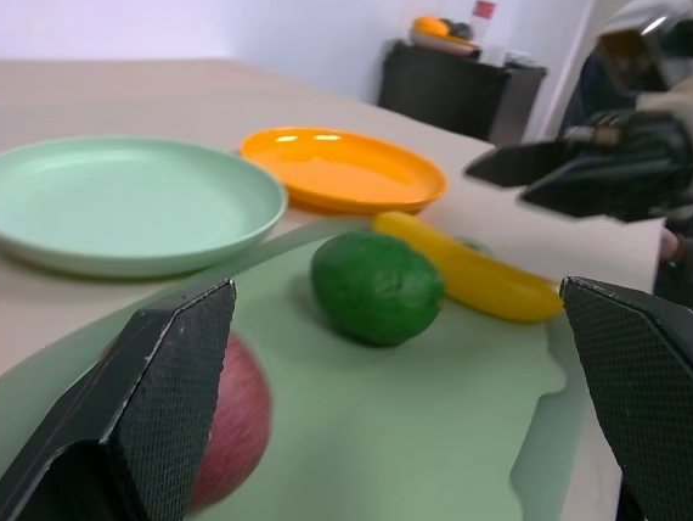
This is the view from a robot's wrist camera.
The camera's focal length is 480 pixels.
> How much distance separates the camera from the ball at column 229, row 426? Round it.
I'd say 14 cm.
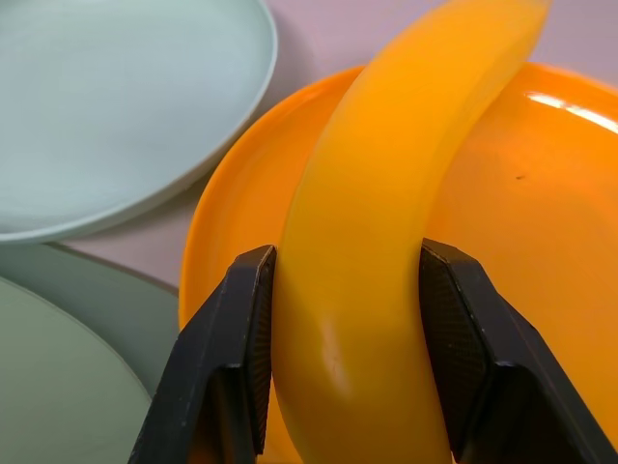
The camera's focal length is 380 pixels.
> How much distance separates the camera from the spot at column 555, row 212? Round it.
I'd say 15 cm.
